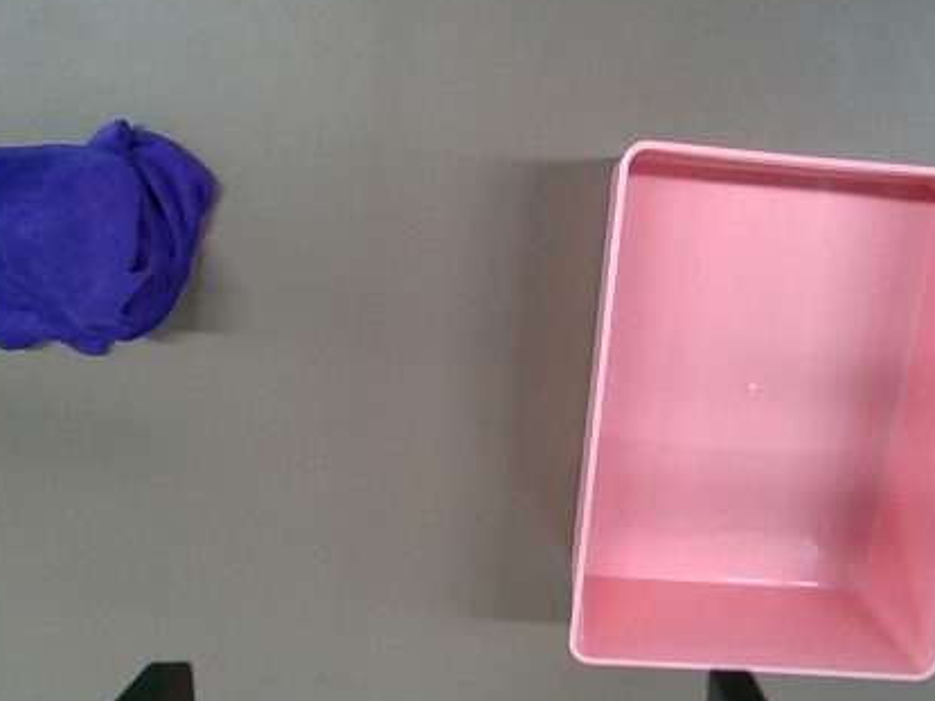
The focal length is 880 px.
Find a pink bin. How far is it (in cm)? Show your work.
Position in the image: (809, 321)
Edge pixels: (778, 670), (832, 162)
Span in pixels = sqrt((832 - 778)^2 + (670 - 162)^2) = 511 px
Physical span: about 32.9 cm
Distance from the camera = focal length * physical span / span in pixels = 880 * 32.9 / 511 = 56.7 cm
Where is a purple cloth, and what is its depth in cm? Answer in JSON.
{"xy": [73, 240], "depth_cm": 52.0}
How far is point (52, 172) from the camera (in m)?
0.533
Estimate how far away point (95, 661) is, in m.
0.653
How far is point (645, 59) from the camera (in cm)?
55.5
